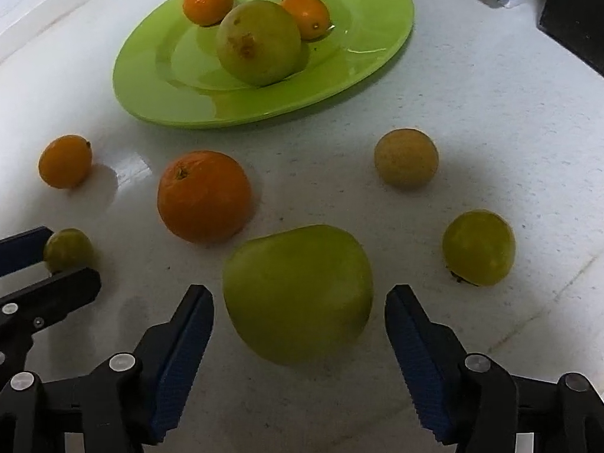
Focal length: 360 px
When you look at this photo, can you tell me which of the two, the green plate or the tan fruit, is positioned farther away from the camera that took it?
green plate

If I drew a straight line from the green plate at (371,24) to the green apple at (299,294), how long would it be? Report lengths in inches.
7.3

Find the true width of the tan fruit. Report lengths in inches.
1.1

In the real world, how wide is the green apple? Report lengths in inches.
1.8

